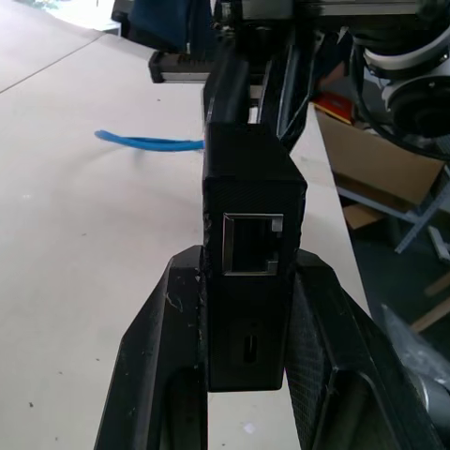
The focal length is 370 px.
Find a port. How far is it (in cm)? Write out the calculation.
Position in the image: (252, 234)
Edges: (252, 215), (252, 275)
Size in pixels = 275 - 215 = 60 px
Physical size ≈ 1.3 cm
Depth = focal length · physical size / size in pixels = 370 · 1.3 / 60 = 8.0 cm
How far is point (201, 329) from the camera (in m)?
0.064
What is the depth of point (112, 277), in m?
0.245
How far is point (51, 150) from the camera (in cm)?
33.2
